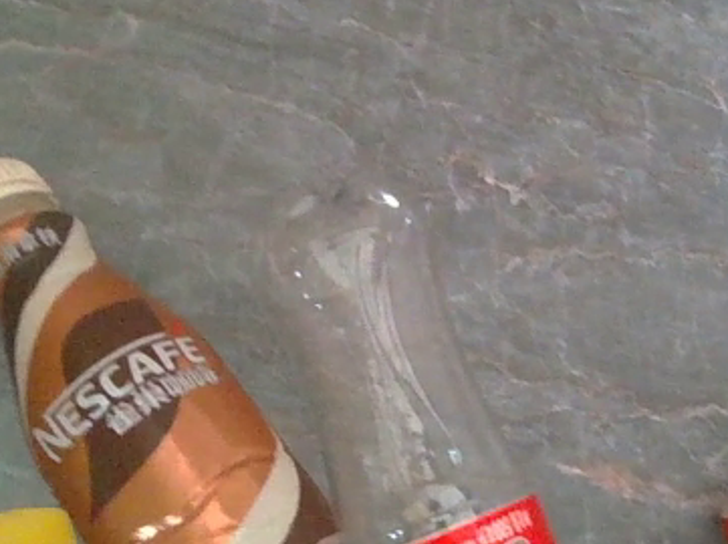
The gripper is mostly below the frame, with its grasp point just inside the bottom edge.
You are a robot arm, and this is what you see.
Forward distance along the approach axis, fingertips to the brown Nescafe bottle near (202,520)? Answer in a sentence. Looking down the gripper's axis, the fingertips are behind the brown Nescafe bottle near (202,520) by 8 cm.
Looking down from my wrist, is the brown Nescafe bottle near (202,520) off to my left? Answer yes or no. yes
